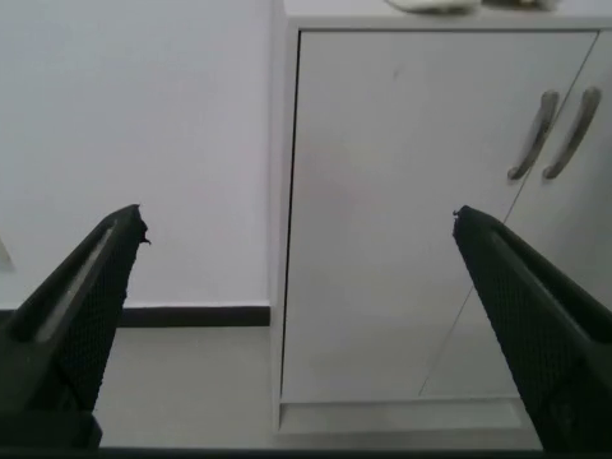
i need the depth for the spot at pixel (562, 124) 45.9 centimetres
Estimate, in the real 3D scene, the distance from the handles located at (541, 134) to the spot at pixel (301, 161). 24.9 centimetres
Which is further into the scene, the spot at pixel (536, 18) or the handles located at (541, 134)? The handles located at (541, 134)
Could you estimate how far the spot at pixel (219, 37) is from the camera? 63.9 centimetres
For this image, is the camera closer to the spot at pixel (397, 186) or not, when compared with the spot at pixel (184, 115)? Yes
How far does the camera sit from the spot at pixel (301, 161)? 44.1 centimetres
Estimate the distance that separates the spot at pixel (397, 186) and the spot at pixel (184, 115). 41.2 centimetres
